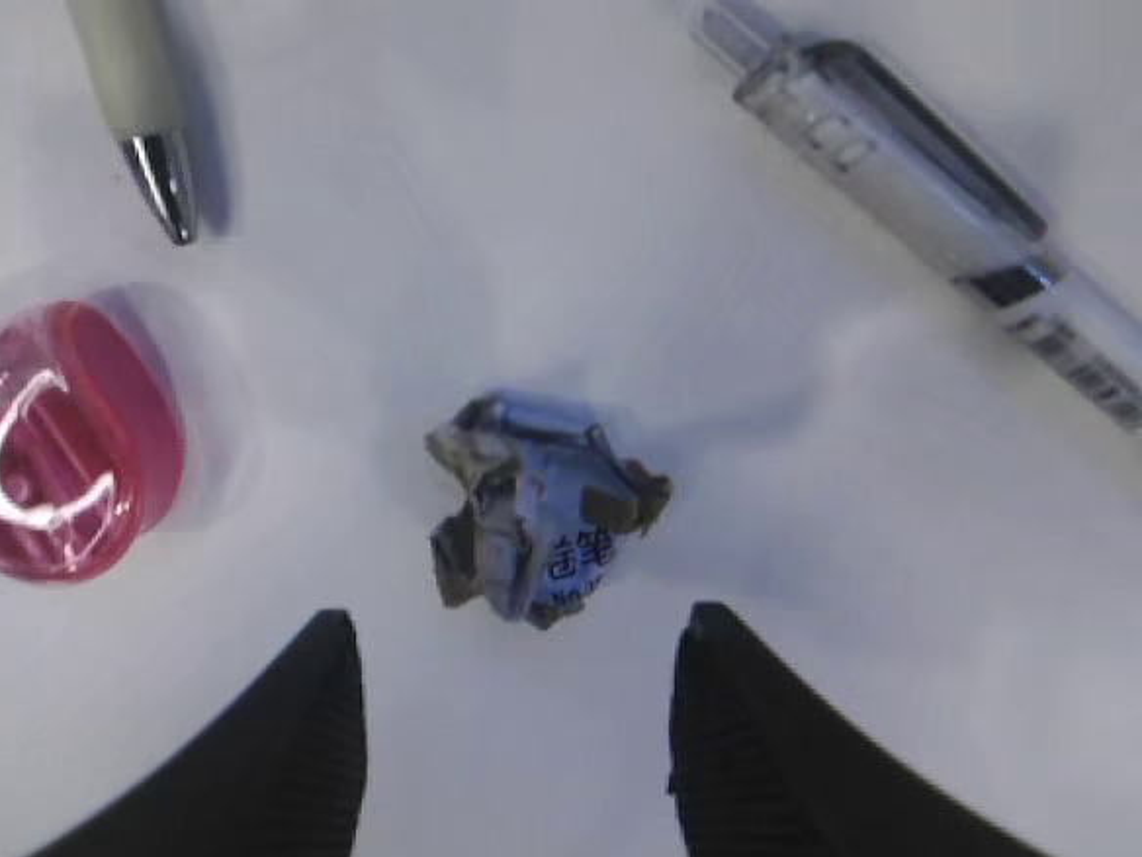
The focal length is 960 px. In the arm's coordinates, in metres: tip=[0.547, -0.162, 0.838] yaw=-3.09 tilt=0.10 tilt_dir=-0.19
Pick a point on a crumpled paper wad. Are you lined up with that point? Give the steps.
Crumpled paper wad: pixel (540, 509)
Going straight down, the gripper lands at: (520, 557)
Offset right in the picture ≈ 0.002 m
Offset up in the picture ≈ 0.003 m
Picture right, in the arm's axes = (cos(yaw), sin(yaw)) = (cos(-3.09), sin(-3.09)) = (-0.999, -0.052)
Picture up, in the arm's axes = (-sin(yaw), cos(yaw)) = (0.052, -0.999)
Move = offset right · picture right + offset up · picture up = 0.002 · (-0.999, -0.052) + 0.003 · (0.052, -0.999) = (-0.002, -0.003) m
New position = tip + move = (0.547, -0.162) + (-0.002, -0.003) = (0.545, -0.165) m
Length of the move = √((-0.002)² + (-0.003)²) = 0.004 m
Lined up (within 0.02 m)? 0.004 < 0.02, so yes
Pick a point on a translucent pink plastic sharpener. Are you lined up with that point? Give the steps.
Translucent pink plastic sharpener: pixel (38, 460)
Going straight down, the gripper lands at: (520, 557)
Offset right in the picture ≈ -0.077 m
Offset up in the picture ≈ 0.007 m
Picture right, in the arm's axes = (cos(yaw), sin(yaw)) = (cos(-3.09), sin(-3.09)) = (-0.999, -0.052)
Picture up, in the arm's axes = (-sin(yaw), cos(yaw)) = (0.052, -0.999)
Move = offset right · picture right + offset up · picture up = -0.077 · (-0.999, -0.052) + 0.007 · (0.052, -0.999) = (0.077, -0.003) m
New position = tip + move = (0.547, -0.162) + (0.077, -0.003) = (0.624, -0.165) m
Length of the move = √(0.077² + (-0.003)²) = 0.077 m
Lined up (within 0.02 m)? 0.077 ≥ 0.02, so no
